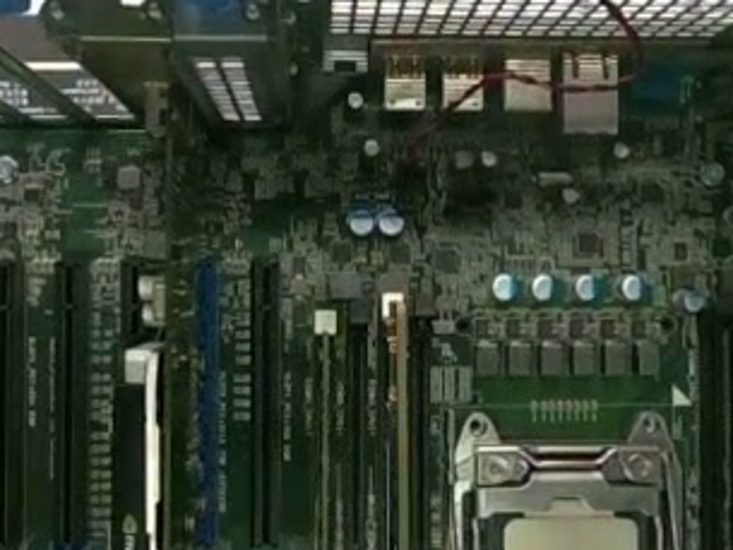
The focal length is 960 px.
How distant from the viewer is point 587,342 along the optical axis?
1.003 ft

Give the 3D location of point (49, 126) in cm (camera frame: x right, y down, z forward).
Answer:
(-10.2, -4.8, 30.2)

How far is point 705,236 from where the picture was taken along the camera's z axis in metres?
0.31

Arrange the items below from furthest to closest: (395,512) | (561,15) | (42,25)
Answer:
(395,512) → (561,15) → (42,25)

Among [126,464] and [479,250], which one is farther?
[479,250]

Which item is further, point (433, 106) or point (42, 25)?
point (433, 106)

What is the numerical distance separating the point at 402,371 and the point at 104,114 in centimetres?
12.2

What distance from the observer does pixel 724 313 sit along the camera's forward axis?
1.006 feet

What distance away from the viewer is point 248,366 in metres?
0.30

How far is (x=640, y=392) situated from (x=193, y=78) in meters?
0.18

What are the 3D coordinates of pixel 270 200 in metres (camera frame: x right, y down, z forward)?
(-0.031, -0.024, 0.306)

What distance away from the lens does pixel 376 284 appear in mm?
305

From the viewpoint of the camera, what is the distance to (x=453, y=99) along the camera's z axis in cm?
29.4

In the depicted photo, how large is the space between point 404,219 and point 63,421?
0.12 metres

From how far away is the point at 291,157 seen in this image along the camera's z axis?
0.31 metres

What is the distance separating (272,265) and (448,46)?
0.09 m

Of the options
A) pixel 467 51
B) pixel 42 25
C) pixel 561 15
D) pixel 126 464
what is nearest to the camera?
pixel 42 25

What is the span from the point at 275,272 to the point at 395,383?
0.171 feet

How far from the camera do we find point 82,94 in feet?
0.85

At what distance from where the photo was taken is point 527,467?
0.30 meters

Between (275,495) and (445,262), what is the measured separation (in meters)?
0.09

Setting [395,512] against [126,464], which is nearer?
[126,464]

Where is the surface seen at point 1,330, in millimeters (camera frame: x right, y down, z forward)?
(-113, 17, 291)
